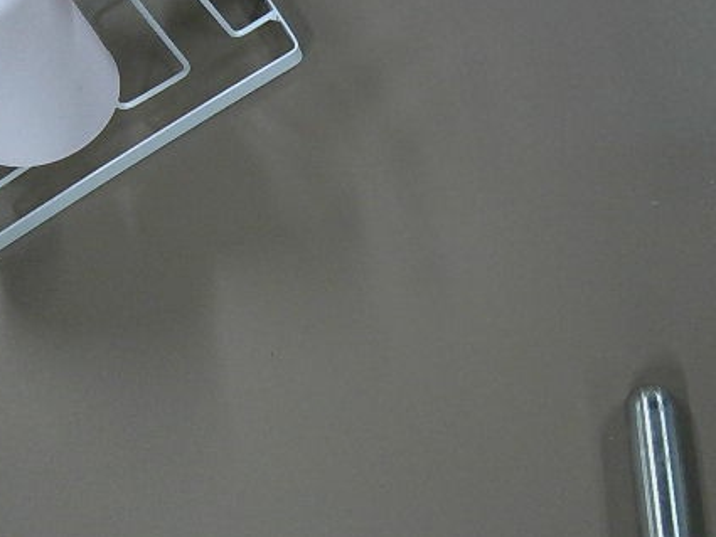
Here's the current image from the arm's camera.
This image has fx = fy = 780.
What distance separates point [147, 58] from point [223, 194] (cm)?
9.2

depth of point [223, 194]
In cm, please.
42.4

What distance separates point [602, 266] from the camera (cm)?
39.5

Need depth of point [260, 377] from the camera. In cm, please.
40.4

From the camera, how far is point [356, 197] (cm)?
41.5

What distance is there between point [602, 266] and point [26, 29] (cm)?
28.1

Tell me how far into the scene point [147, 58] sits, measured from the camera. In cm, please.
44.2

which of point [619, 500] and point [26, 29] does the camera see from farther away
point [619, 500]

